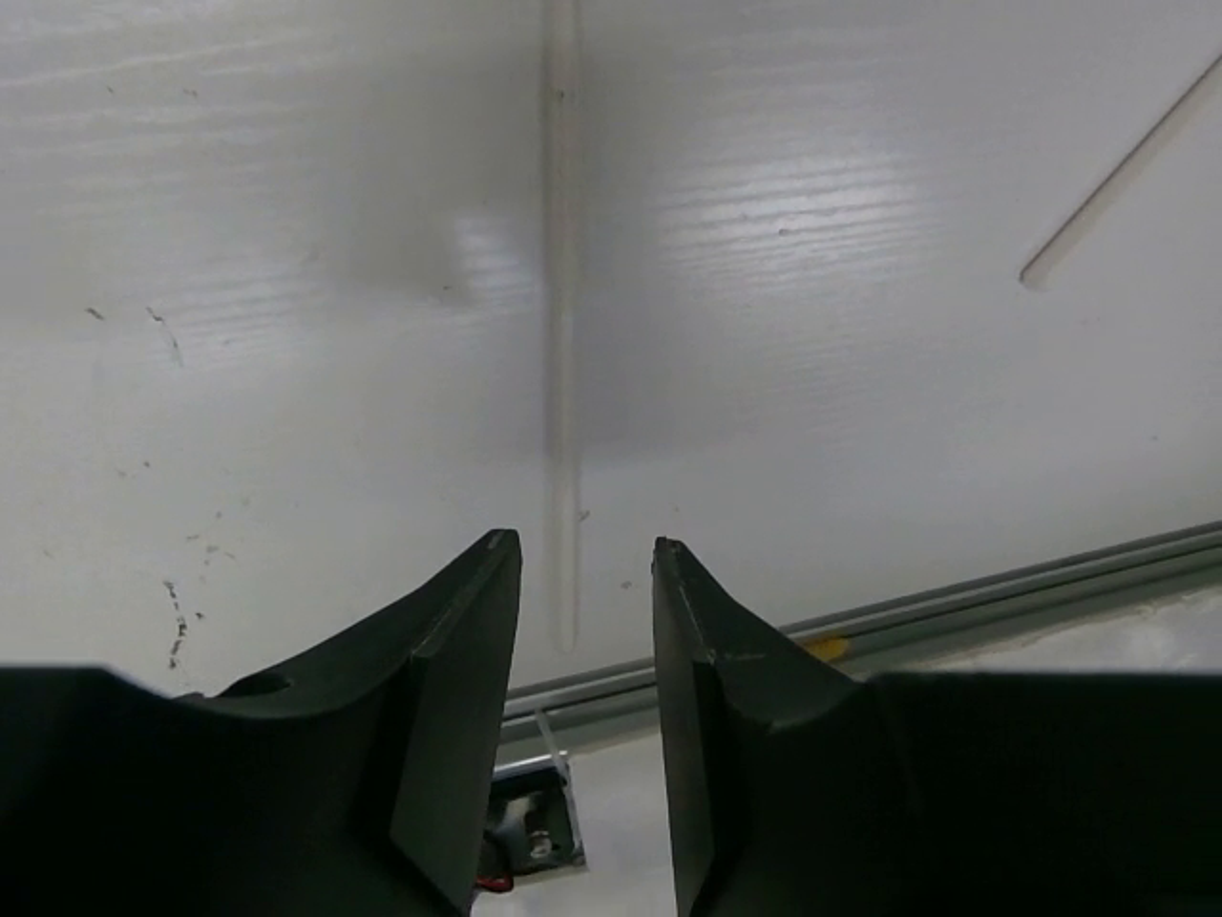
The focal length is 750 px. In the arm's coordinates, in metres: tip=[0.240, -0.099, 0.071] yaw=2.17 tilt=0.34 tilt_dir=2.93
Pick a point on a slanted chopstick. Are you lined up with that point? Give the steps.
Slanted chopstick: at (1119, 182)
Where the gripper would land: (531, 389)
Error right in the image: about 0.161 m
Error up in the image: about 0.045 m
Image right, in the arm's axes = (cos(yaw), sin(yaw)) = (cos(2.17), sin(2.17)) = (-0.564, 0.826)
Image up, in the arm's axes = (-sin(yaw), cos(yaw)) = (-0.826, -0.564)
Move = error right * image right + error up * image up = 0.161 * (-0.564, 0.826) + 0.045 * (-0.826, -0.564) = (-0.128, 0.108) m
Goal = tip + move = (0.240, -0.099) + (-0.128, 0.108) = (0.112, 0.009) m
Length of the move = sqrt((-0.128)^2 + 0.108^2) = 0.167 m
Lined up (within 0.02 m)? 0.167 >= 0.02, so no
